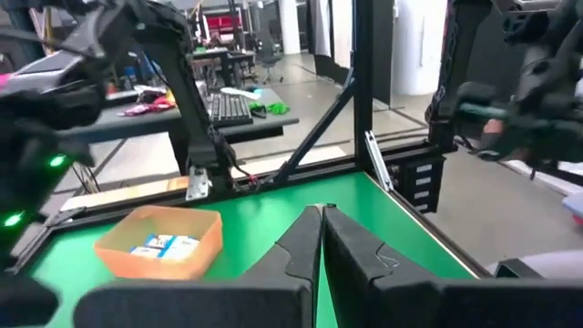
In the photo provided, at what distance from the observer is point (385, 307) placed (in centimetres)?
5.0

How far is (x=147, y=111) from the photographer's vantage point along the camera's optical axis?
0.939m

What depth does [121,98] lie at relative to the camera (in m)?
1.083

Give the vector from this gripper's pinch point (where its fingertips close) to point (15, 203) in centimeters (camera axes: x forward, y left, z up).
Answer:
(13.8, 24.7, -1.2)

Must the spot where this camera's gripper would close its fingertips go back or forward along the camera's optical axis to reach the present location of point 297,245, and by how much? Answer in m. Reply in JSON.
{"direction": "back", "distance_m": 0.036}

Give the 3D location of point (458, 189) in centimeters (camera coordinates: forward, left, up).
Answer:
(205.5, -115.2, -15.5)

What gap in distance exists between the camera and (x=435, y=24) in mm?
3481

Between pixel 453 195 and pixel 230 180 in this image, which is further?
pixel 453 195

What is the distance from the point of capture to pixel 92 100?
0.301 m

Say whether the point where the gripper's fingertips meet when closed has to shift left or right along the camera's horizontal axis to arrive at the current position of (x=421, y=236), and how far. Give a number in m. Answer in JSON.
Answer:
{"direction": "right", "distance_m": 0.214}

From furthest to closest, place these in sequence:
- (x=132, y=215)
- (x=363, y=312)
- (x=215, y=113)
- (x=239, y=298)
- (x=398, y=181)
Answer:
(x=215, y=113) > (x=398, y=181) > (x=132, y=215) > (x=363, y=312) > (x=239, y=298)

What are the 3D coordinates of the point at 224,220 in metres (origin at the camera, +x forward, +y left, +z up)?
(0.616, 0.145, -0.113)

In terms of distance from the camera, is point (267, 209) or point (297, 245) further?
point (267, 209)

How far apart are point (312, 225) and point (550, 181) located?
8.453 feet

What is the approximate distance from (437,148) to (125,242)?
759 mm

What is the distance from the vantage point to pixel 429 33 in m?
3.549

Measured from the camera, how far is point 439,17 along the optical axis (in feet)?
11.288

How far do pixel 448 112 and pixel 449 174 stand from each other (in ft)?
5.639

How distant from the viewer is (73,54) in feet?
1.059

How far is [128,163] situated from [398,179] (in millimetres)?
3053

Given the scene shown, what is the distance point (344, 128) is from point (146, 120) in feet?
8.117

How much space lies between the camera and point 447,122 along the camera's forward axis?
0.753 m

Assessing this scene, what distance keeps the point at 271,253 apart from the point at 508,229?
6.644 feet

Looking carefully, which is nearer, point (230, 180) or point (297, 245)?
point (297, 245)

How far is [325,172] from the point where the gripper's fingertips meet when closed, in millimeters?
632

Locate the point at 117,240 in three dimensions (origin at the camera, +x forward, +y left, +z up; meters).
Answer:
(0.514, 0.309, -0.128)

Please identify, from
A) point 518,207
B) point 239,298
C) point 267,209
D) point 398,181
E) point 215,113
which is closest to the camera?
point 239,298
